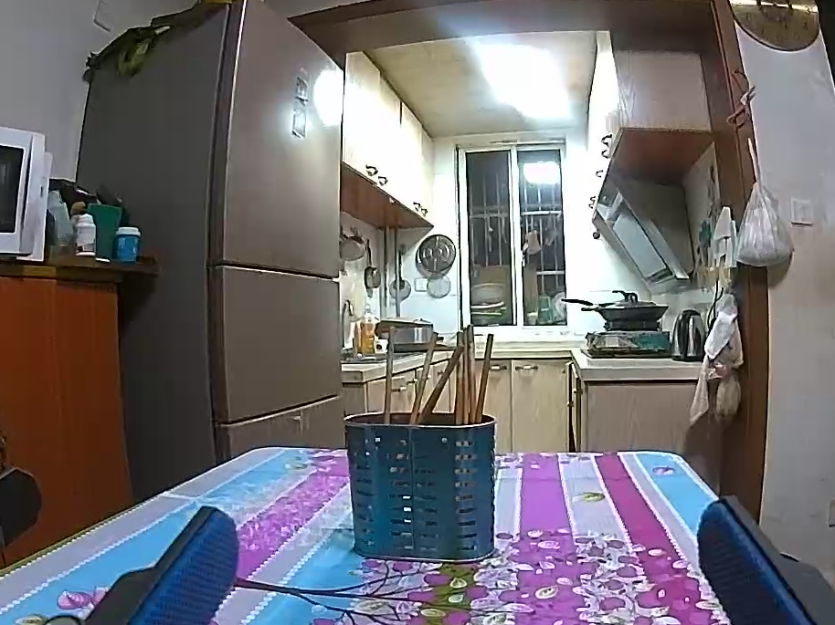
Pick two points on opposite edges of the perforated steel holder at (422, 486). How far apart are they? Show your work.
Real size ≈ 14.1 cm
Opposite edges: (351, 486), (494, 487)
Size in the image = √((494 - 351)² + (487 - 486)²) = 143 px
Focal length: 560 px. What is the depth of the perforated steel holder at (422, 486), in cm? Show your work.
Depth = focal length × real size / size in the image = 560 × 14.1 / 143 = 55.2 cm
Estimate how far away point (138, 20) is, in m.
1.384
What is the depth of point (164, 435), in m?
1.178
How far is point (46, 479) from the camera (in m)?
0.852
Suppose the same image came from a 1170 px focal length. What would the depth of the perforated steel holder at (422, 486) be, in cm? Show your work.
Depth = focal length × real size / size in the image = 1170 × 14.1 / 143 = 115.4 cm
